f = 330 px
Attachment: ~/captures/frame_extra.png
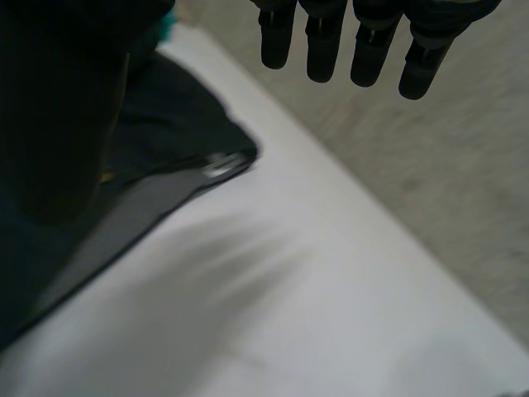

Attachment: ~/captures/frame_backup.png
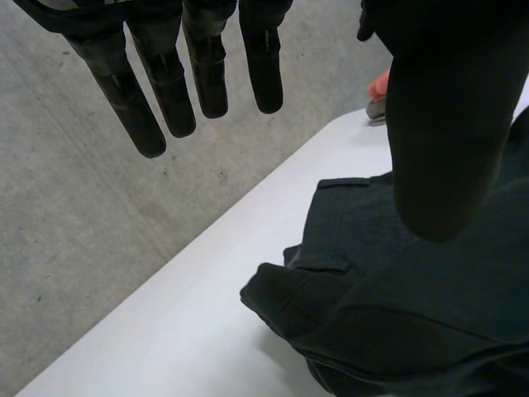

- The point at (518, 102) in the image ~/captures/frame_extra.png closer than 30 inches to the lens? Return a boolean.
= True
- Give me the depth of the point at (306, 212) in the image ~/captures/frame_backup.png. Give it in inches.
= 20.6
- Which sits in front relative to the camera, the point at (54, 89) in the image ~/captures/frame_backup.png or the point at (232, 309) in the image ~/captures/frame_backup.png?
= point at (232, 309) in the image ~/captures/frame_backup.png
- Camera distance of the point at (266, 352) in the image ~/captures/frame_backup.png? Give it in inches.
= 12.2
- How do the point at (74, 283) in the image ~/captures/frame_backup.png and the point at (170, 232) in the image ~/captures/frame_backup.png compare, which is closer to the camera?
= point at (74, 283) in the image ~/captures/frame_backup.png
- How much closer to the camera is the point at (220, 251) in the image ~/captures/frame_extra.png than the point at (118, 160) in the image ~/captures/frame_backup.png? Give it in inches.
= 13.2
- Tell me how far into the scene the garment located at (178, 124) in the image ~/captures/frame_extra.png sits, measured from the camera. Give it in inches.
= 13.5
